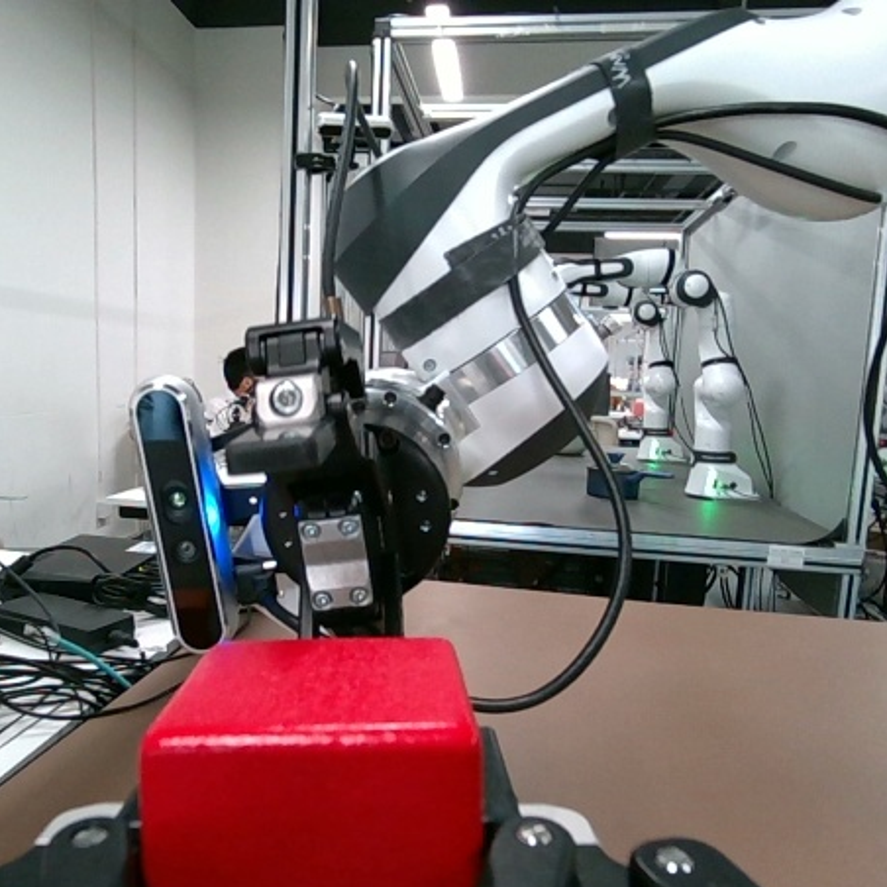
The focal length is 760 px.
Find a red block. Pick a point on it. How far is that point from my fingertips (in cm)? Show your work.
Where the fingertips would meet: pixel (331, 767), depth: about 16.4 cm
Red block: pixel (314, 766), depth: about 10.5 cm
Ahead = object depth - fingertip depth = 10.5 - 16.4 = -5.9 cm
Right of the fingertips: about 0.1 cm
Down from the fingertips: about -2.3 cm
Distance = sqrt(ahead^2 + right^2 + down^2) = sqrt((-5.9)^2 + 0.1^2 + (-2.3)^2) = 6.3 cm
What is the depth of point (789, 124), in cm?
38.0
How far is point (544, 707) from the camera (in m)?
0.847
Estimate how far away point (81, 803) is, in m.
0.628
